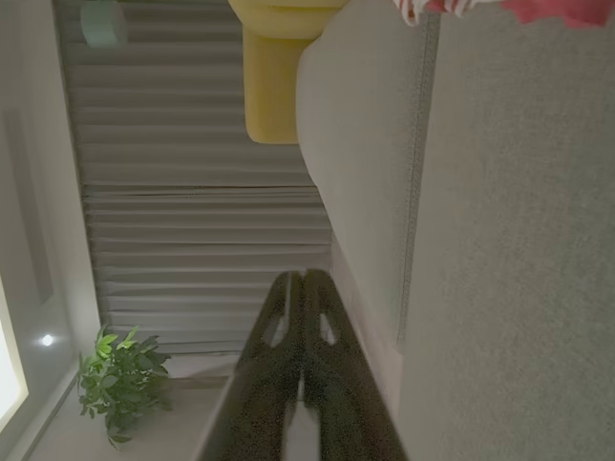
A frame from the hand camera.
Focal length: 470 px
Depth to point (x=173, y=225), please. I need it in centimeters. Roughly 384.0 centimeters from the viewpoint.
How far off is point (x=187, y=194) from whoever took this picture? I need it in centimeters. Roughly 376.6 centimeters.
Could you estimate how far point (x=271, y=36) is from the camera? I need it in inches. Approximately 100.8 inches.
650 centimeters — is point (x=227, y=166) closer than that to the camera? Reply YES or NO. YES
